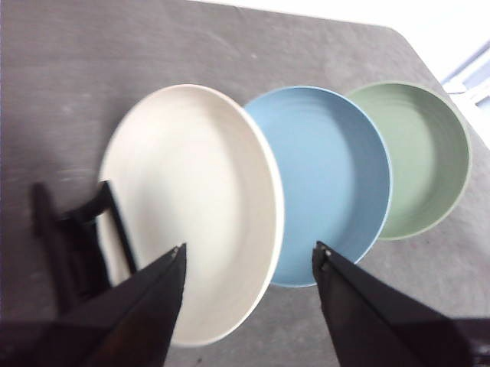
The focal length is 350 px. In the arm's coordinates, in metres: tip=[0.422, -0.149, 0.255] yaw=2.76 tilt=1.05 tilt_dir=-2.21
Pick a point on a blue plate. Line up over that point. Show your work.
Blue plate: at (327, 145)
Spot straight below the gripper: (141, 363)
Offset right in the picture ≈ 0.129 m
Offset up in the picture ≈ 0.188 m
Picture right, in the arm's axes = (cos(yaw), sin(yaw)) = (cos(2.76), sin(2.76)) = (-0.928, 0.372)
Picture up, in the arm's axes = (-sin(yaw), cos(yaw)) = (-0.372, -0.928)
Move = offset right × picture right + offset up × picture up = 0.129 × (-0.928, 0.372) + 0.188 × (-0.372, -0.928) = (-0.190, -0.126) m
Goal = tip + move = (0.422, -0.149) + (-0.190, -0.126) = (0.232, -0.275) m
Length of the move = √((-0.190)² + (-0.126)²) = 0.228 m
Already lined up (within 0.02 m)? 0.228 ≥ 0.02, so no
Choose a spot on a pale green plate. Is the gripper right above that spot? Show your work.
Pale green plate: at (423, 131)
Spot straight below the gripper: (141, 363)
Offset right in the picture ≈ 0.272 m
Offset up in the picture ≈ 0.252 m
Picture right, in the arm's axes = (cos(yaw), sin(yaw)) = (cos(2.76), sin(2.76)) = (-0.928, 0.372)
Picture up, in the arm's axes = (-sin(yaw), cos(yaw)) = (-0.372, -0.928)
Move = offset right × picture right + offset up × picture up = 0.272 × (-0.928, 0.372) + 0.252 × (-0.372, -0.928) = (-0.346, -0.133) m
Goal = tip + move = (0.422, -0.149) + (-0.346, -0.133) = (0.076, -0.282) m
Length of the move = √((-0.346)² + (-0.133)²) = 0.371 m
Lined up (within 0.02 m)? 0.371 ≥ 0.02, so no
